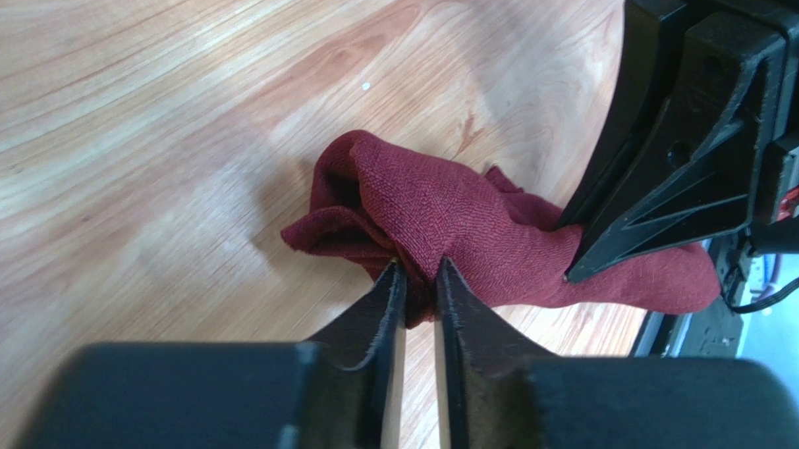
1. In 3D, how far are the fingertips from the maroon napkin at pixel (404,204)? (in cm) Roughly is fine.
3 cm.
